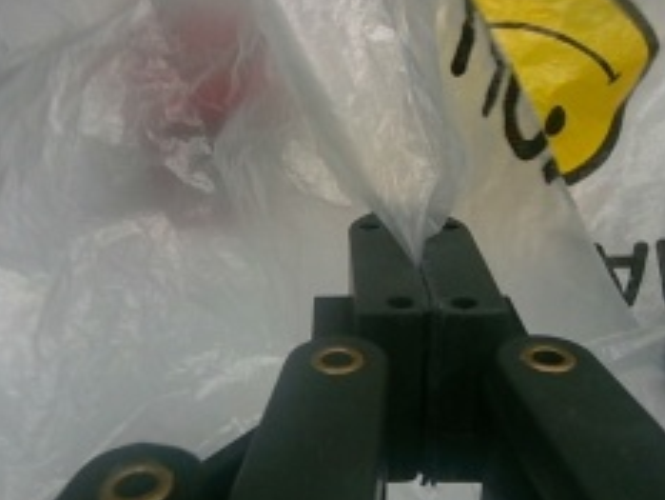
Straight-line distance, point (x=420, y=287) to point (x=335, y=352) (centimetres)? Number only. 2.0
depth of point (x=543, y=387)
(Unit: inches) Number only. 2.7
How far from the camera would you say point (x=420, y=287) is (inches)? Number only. 3.6
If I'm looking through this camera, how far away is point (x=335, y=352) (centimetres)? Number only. 7.9
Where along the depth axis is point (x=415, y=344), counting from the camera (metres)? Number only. 0.084
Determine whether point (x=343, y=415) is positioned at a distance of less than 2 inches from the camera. no
